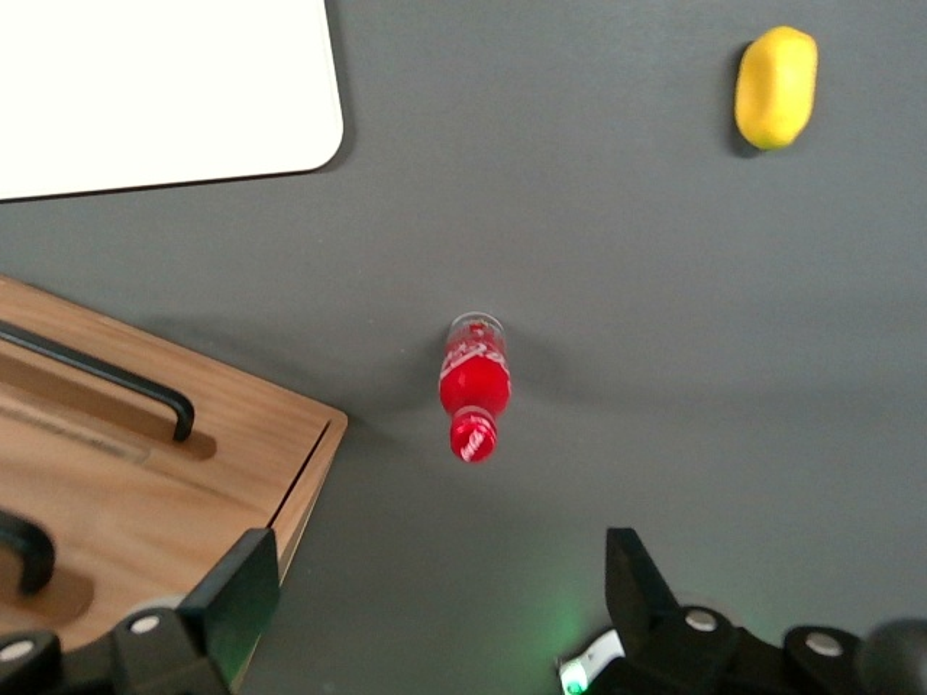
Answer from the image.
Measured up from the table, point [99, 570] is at 10.0 inches.
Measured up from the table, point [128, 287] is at 0.0 inches.
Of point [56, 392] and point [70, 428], point [56, 392] is lower.
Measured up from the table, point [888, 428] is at 0.0 inches.
